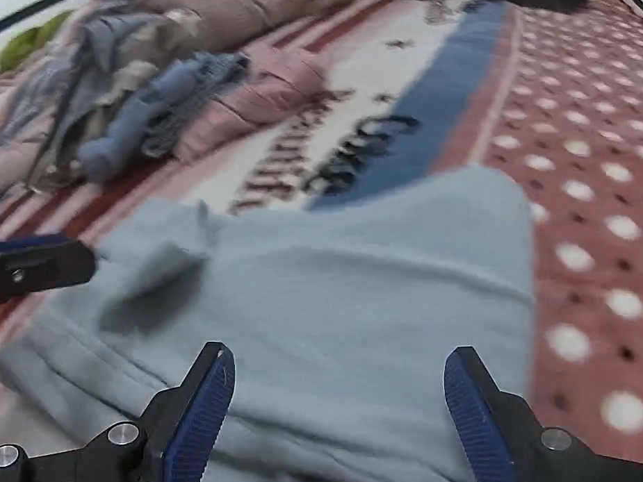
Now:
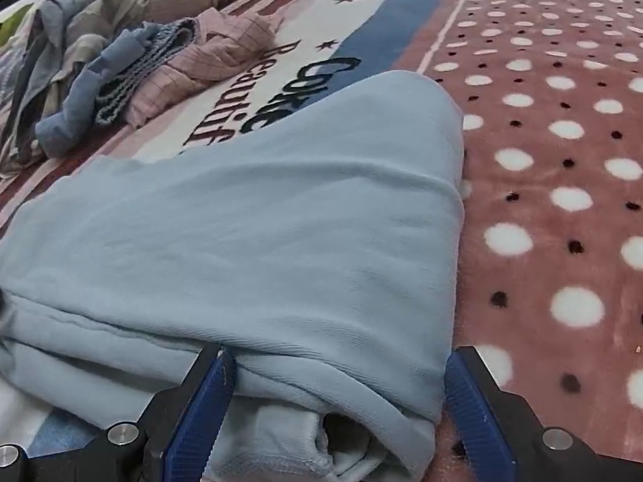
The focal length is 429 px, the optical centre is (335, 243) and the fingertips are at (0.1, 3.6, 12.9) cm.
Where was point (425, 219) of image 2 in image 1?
[509, 328]
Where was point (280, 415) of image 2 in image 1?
out of view
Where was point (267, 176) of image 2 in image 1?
[355, 266]
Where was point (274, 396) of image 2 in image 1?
out of view
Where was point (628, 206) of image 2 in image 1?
out of view
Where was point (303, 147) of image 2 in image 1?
[392, 242]
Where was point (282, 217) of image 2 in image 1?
[373, 313]
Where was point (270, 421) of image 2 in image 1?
out of view
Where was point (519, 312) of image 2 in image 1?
[576, 414]
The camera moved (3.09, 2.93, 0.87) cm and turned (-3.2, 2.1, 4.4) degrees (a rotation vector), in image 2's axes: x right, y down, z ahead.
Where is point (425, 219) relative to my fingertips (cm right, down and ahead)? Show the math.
Match in image 1: (509, 328)
Lens distortion: too large to triangulate
Depth by eye ≈ 14.0 cm
Right of the camera = (x − centre x) × depth / focal length = (425 − 335) × 14.0 / 429 = 2.9 cm
Down from the camera = (y − centre y) × depth / focal length = (219 − 243) × 14.0 / 429 = -0.8 cm
From the fingertips = (right, down, depth) − fingertips = (2.9, -0.8, 14.0) − (0.1, 3.6, 12.9) = (2.8, -4.4, 1.1) cm
Would closing now pinch that exact spot? no
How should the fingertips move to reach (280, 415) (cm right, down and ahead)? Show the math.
Match in image 1: out of view, so can't triangulate
Depth by eye ≈ 11.2 cm
Right of the camera ≈ -1.5 cm
Down from the camera ≈ 4.8 cm
From the fingertips = (right, down, depth) − fingertips = (-1.5, 4.8, 11.2) − (0.1, 3.6, 12.9) = (-1.6, 1.2, -1.7) cm
Would closing now pinch that exact spot? yes
